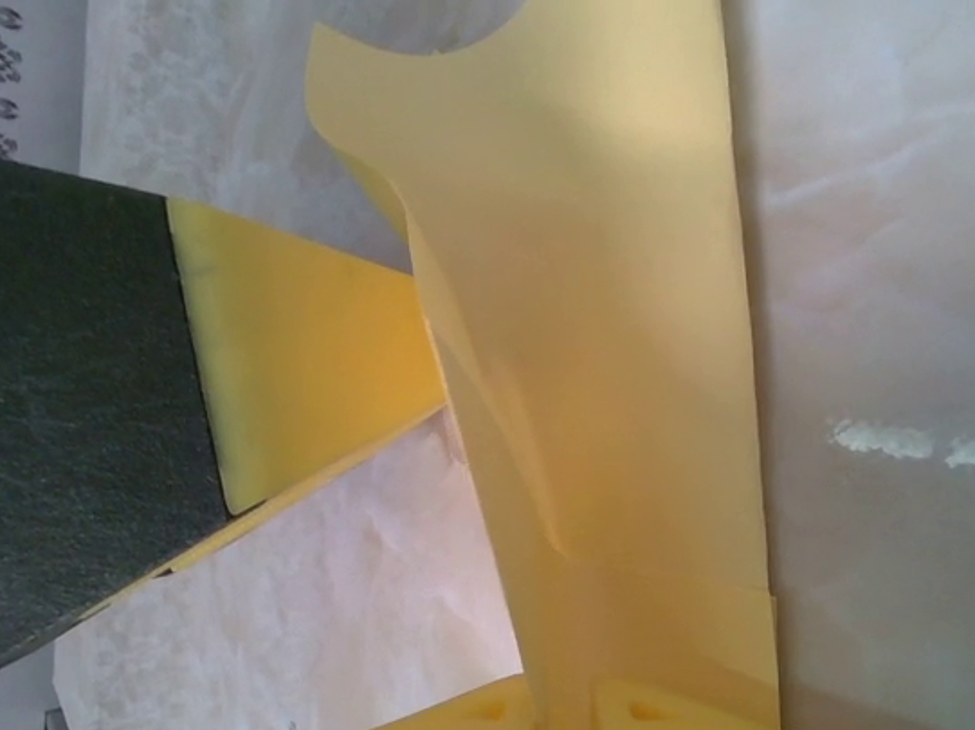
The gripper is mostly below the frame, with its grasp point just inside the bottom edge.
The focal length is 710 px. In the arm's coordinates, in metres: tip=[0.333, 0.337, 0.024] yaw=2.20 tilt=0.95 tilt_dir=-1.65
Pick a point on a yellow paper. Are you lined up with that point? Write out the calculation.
Yellow paper: at (555, 157)
Going straight down, the gripper lands at: (571, 708)
Error right in the picture ≈ -0.004 m
Error up in the picture ≈ 0.078 m
Picture right, in the arm's axes = (cos(yaw), sin(yaw)) = (cos(2.20), sin(2.20)) = (-0.589, 0.808)
Picture up, in the arm's axes = (-sin(yaw), cos(yaw)) = (-0.808, -0.589)
Move = error right × picture right + error up × picture up = -0.004 × (-0.589, 0.808) + 0.078 × (-0.808, -0.589) = (-0.061, -0.049) m
Target = tip + move = (0.333, 0.337) + (-0.061, -0.049) = (0.272, 0.288) m
Length of the move = √((-0.061)² + (-0.049)²) = 0.078 m
Lined up (within 0.02 m)? 0.078 ≥ 0.02, so no
